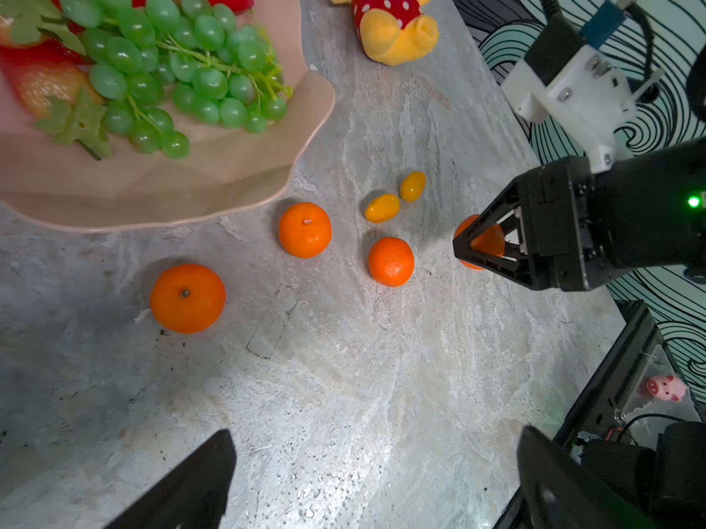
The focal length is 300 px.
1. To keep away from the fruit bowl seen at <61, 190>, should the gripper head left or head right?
right
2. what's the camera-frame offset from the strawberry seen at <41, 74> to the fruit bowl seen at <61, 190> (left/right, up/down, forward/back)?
right: 21 millimetres; down: 65 millimetres; back: 8 millimetres
